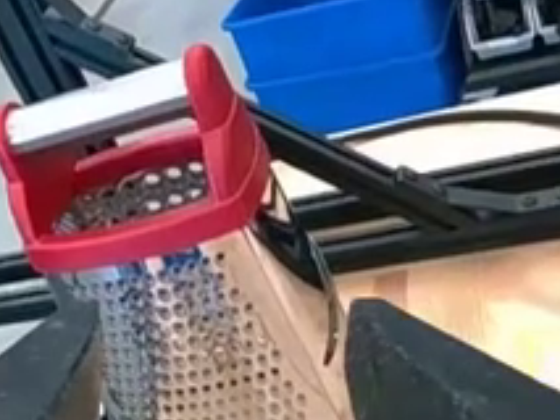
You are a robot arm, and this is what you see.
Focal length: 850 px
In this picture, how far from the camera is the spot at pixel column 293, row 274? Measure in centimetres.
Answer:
The camera is 40.6 centimetres from the spot at pixel column 293, row 274.
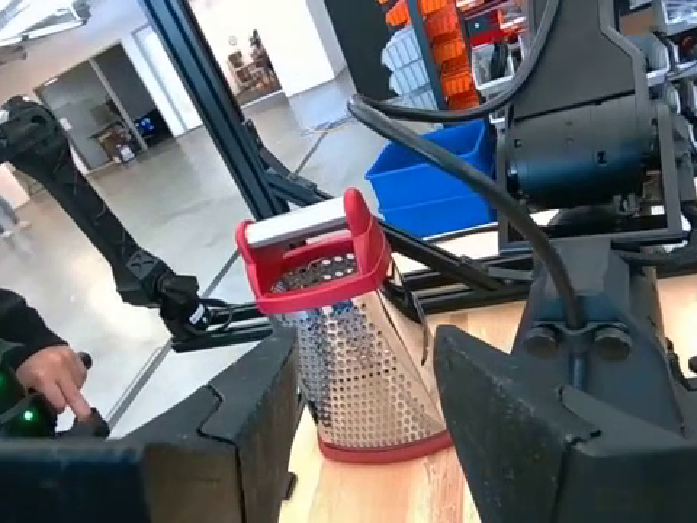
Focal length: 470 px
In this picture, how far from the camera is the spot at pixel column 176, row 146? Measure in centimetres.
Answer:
The camera is 525.3 centimetres from the spot at pixel column 176, row 146.
